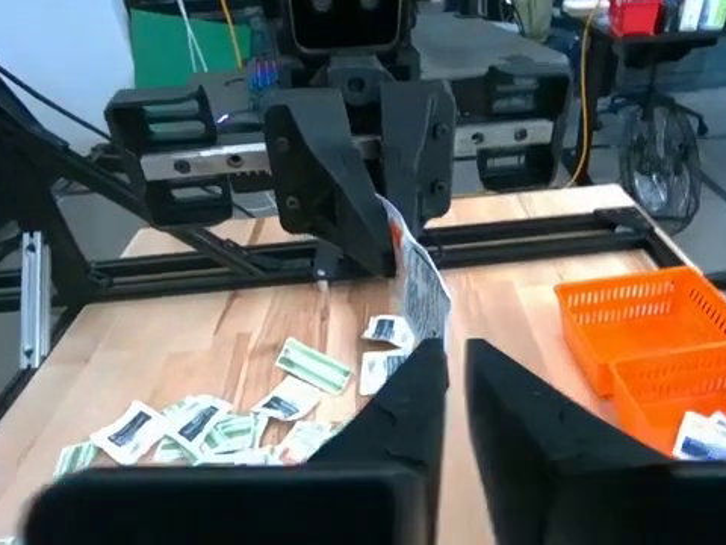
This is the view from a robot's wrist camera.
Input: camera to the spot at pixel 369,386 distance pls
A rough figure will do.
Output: 48 cm.
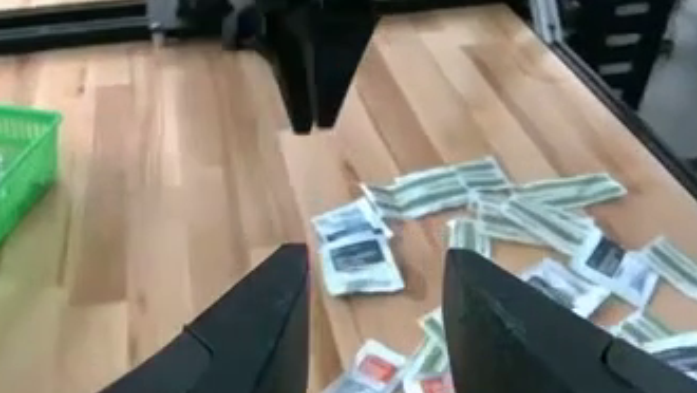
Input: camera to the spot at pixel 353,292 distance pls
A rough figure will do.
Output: 48 cm.
